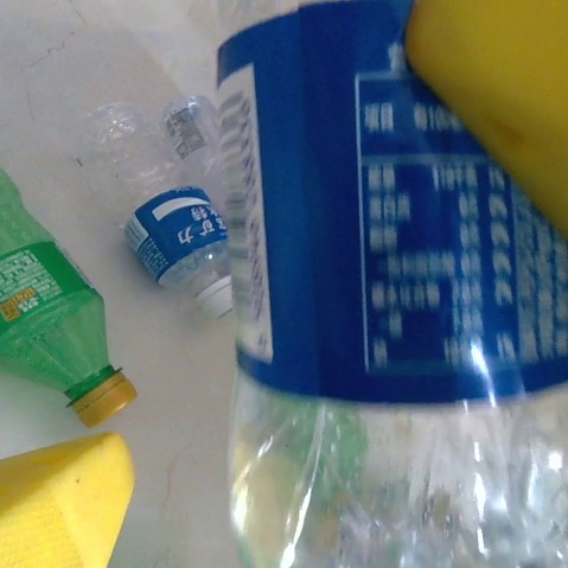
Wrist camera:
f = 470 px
1. A box must be placed so both the yellow-capped green bottle @ (30, 307) and the small blue-labelled bottle @ (178, 242) are to its left in the image. Which one should it sit just beside, the yellow-capped green bottle @ (30, 307) or the small blue-labelled bottle @ (178, 242)? Answer in JSON.
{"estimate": "the small blue-labelled bottle"}
2. If the picture were gradually cropped from its left side, which of the yellow-capped green bottle @ (30, 307) or the small blue-labelled bottle @ (178, 242) would survive longer? Answer in JSON.
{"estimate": "the small blue-labelled bottle"}
